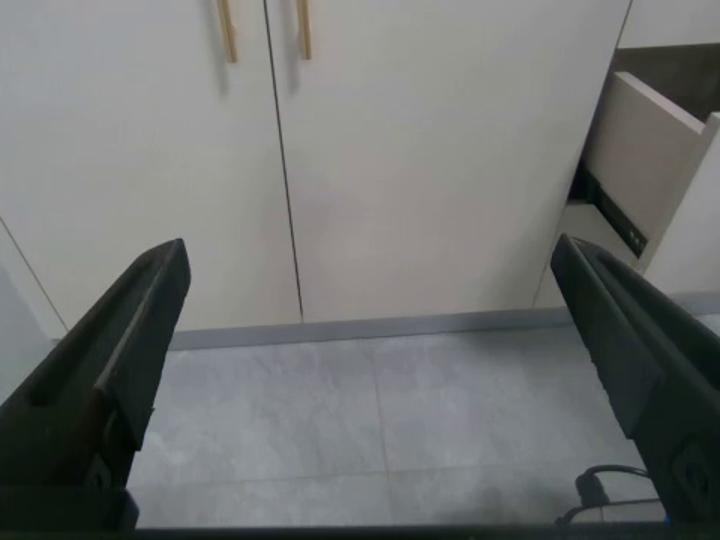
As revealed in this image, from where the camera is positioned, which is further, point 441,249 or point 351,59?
point 441,249

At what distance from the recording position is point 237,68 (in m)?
0.54

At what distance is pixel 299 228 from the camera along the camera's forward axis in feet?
2.30

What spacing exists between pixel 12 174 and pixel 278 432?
0.53m

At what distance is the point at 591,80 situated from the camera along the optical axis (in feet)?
1.99

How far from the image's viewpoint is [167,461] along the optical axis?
744 mm

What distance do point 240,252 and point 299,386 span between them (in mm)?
281

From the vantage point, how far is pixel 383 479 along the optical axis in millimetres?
733

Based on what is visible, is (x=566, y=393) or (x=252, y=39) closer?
(x=252, y=39)

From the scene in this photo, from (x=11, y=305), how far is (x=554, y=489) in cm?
84.0

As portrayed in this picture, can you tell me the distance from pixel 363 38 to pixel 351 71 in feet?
0.12

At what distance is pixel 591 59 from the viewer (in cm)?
58.8

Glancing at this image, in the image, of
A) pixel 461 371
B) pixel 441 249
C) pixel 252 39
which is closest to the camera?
pixel 252 39

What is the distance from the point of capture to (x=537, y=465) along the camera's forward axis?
2.459 ft

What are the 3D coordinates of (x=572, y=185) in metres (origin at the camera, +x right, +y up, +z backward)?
(0.303, 0.121, -0.714)

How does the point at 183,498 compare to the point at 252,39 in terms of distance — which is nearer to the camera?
the point at 252,39

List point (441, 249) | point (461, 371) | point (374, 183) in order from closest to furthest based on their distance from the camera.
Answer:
point (374, 183), point (441, 249), point (461, 371)

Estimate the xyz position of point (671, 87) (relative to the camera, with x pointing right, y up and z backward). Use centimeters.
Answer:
(44.6, 26.2, -71.9)

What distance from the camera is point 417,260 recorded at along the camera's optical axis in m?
0.77

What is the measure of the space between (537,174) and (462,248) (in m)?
0.15

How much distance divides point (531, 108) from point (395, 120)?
0.565 ft

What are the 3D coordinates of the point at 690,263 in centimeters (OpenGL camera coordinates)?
(38.0, 0.8, -57.5)

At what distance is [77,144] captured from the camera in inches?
22.65
